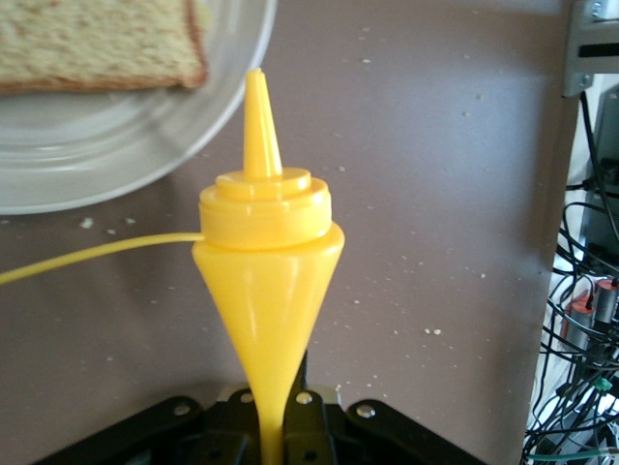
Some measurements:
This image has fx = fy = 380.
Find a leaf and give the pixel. I can't see the leaf here.
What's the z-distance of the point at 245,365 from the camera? roughly 11.4 centimetres
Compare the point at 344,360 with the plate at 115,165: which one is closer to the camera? the plate at 115,165
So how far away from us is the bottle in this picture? roughly 10.4 centimetres
